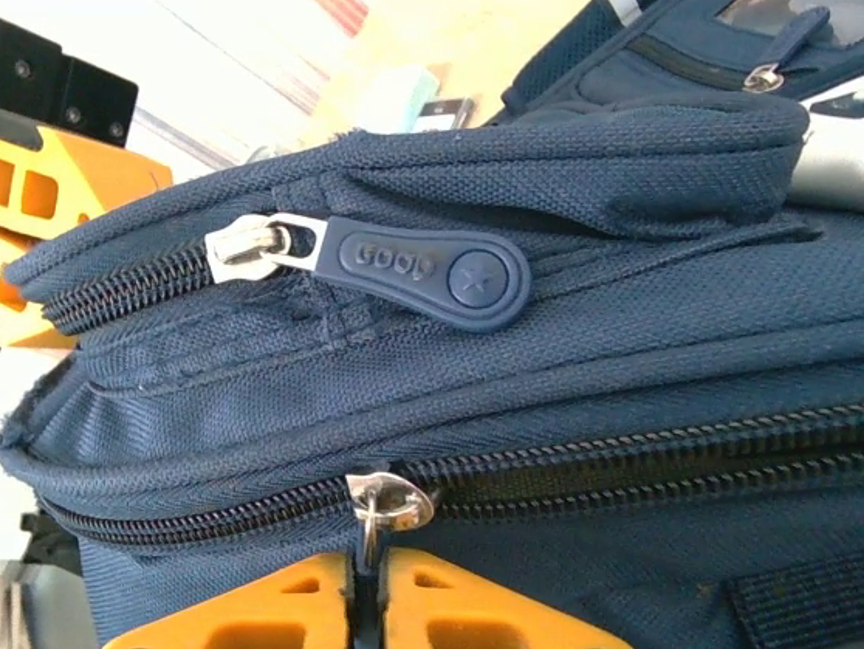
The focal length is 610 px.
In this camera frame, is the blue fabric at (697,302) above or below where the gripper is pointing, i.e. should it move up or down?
up

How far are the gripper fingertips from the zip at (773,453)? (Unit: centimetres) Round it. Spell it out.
seven centimetres

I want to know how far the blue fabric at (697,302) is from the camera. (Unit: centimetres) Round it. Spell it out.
nine centimetres

